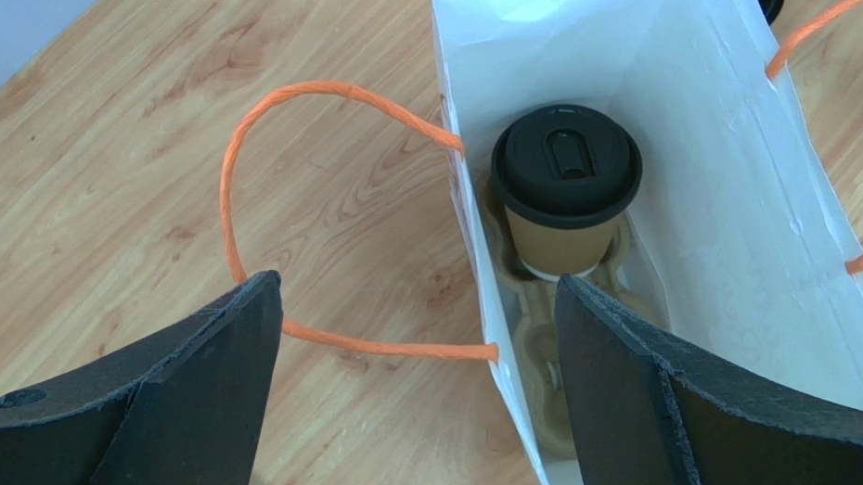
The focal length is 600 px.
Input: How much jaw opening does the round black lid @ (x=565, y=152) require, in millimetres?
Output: About 87 mm across.
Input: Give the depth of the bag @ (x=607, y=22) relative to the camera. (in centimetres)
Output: Close to 28.6 cm.
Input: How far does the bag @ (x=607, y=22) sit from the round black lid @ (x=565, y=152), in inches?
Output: 3.5 in or so.
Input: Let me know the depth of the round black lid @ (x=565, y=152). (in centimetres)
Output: Somewhere near 35.6 cm.
